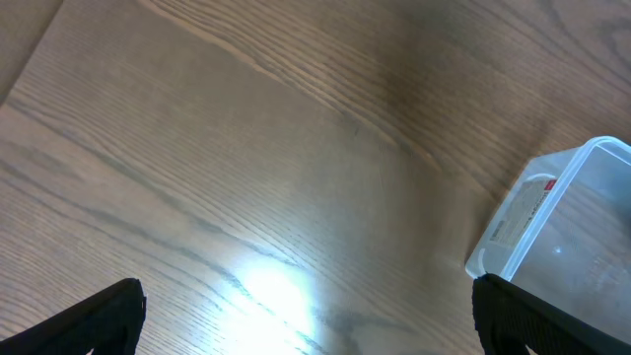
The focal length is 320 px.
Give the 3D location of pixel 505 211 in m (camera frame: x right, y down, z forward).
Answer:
(0.214, 0.038, 0.361)

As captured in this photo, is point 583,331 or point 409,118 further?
point 409,118

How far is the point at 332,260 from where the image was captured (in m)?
0.382

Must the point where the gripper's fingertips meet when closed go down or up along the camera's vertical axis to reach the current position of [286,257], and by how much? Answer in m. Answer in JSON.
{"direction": "down", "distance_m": 0.061}

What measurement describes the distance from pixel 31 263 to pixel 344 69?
44.8 cm

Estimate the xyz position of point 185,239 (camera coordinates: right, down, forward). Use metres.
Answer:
(-0.158, 0.073, 0.384)

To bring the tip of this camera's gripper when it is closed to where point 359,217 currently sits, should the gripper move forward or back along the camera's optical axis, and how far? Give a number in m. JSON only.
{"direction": "forward", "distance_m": 0.288}

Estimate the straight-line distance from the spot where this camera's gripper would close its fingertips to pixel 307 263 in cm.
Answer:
29.5

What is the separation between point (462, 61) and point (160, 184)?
0.397 metres

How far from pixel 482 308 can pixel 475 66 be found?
14.62 inches

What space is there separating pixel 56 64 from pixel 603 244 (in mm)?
700

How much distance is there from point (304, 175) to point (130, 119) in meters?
0.223

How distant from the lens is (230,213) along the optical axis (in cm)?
38.5

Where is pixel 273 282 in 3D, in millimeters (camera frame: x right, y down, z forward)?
(-52, 124, 381)

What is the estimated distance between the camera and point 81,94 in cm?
39.1

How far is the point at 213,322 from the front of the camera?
1.249 ft

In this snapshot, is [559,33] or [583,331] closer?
[583,331]

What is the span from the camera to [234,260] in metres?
0.383

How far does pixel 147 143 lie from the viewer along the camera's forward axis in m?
0.388

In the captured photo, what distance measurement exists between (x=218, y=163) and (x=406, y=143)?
22.8 centimetres

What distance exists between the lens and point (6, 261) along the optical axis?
1.265 feet

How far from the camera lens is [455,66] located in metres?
0.387

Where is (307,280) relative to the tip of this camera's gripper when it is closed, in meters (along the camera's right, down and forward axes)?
(-0.011, 0.088, 0.286)

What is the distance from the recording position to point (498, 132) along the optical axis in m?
0.384
